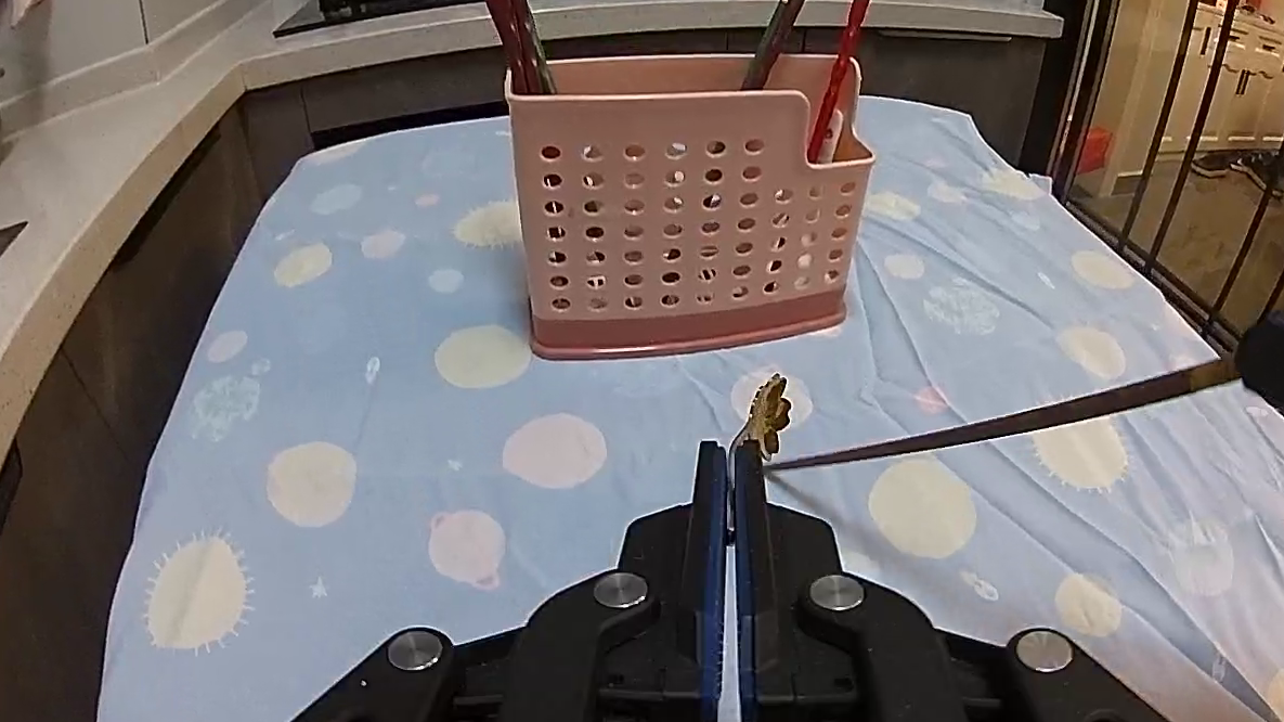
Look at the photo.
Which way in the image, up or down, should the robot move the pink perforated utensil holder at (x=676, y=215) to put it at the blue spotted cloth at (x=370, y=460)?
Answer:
down
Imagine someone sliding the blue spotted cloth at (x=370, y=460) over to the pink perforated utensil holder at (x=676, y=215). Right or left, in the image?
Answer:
right
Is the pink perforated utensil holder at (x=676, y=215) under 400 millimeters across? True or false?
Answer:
true
